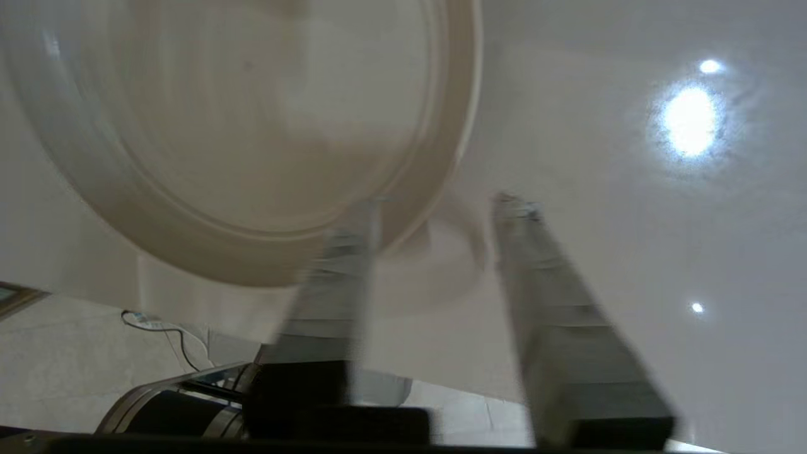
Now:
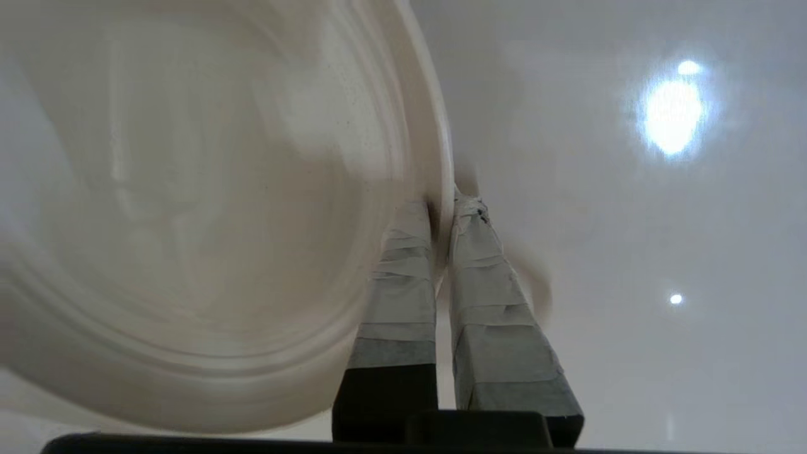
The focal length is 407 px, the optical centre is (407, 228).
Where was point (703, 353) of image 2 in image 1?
[681, 221]
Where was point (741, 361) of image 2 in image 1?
[712, 227]
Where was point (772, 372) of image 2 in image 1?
[738, 236]
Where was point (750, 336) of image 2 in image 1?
[719, 203]
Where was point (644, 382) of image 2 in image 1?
[633, 253]
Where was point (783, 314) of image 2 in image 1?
[744, 181]
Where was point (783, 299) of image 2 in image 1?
[743, 167]
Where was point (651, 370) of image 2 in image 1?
[639, 240]
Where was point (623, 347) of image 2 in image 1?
[614, 219]
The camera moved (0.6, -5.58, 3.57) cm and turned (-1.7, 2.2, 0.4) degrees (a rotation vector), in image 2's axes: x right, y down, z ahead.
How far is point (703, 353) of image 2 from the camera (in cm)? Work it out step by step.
Same point in image 1: (681, 221)
Lens distortion: small
With the camera's turn undone = (681, 221) rotated by (1.7, -2.2, -0.4) degrees = (659, 207)
Shift in y = 207 - 353 = -146 px
Pixels from centre = 207 - 228 = -21 px
Depth = (focal length · move down - pixels from centre · move ahead) / shift = (407 · (-5.58) - (-21) · 3.57) / (-146) = (-2271.06 - (-74.97)) / (-146) = -2196.09 / (-146) = 15.0 cm
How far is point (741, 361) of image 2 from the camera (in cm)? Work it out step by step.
Same point in image 1: (712, 227)
Lens distortion: small
With the camera's turn undone = (712, 227) rotated by (1.7, -2.2, -0.4) degrees = (688, 213)
Shift in y = 213 - 361 = -148 px
Pixels from centre = 213 - 228 = -15 px
Depth = (focal length · move down - pixels from centre · move ahead) / shift = (407 · (-5.58) - (-15) · 3.57) / (-148) = (-2271.06 - (-53.55)) / (-148) = -2217.51 / (-148) = 15.0 cm
